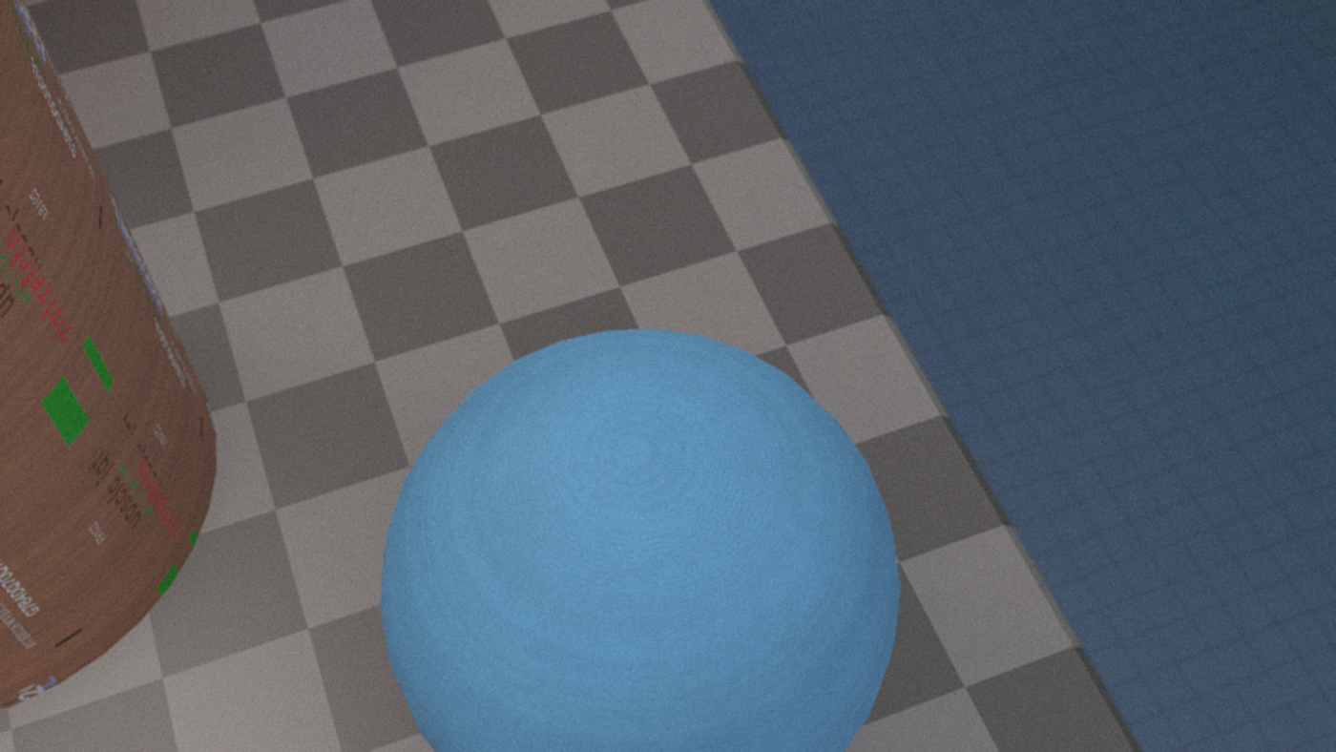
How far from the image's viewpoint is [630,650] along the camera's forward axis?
0.168 metres

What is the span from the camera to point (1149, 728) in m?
0.904

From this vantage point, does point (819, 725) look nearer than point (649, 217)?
Yes

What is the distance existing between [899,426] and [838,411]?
0.010 meters

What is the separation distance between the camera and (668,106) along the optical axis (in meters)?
0.295

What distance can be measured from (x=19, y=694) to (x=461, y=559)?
0.086 metres

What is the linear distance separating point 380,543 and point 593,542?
0.082 metres

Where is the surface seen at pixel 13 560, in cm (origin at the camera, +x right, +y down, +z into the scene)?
(-8.4, 2.4, 19.9)

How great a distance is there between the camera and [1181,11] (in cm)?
124.3

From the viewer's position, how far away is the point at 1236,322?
1069 millimetres

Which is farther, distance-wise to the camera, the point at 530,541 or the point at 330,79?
the point at 330,79

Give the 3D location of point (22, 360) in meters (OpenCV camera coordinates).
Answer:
(-0.076, -0.002, 0.181)

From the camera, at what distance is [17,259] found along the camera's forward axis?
0.573 ft

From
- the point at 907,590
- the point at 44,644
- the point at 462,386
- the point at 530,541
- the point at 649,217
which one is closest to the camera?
the point at 530,541

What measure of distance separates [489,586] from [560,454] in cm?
1.7

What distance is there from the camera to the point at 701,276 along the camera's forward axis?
272 millimetres

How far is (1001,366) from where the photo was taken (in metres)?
1.049
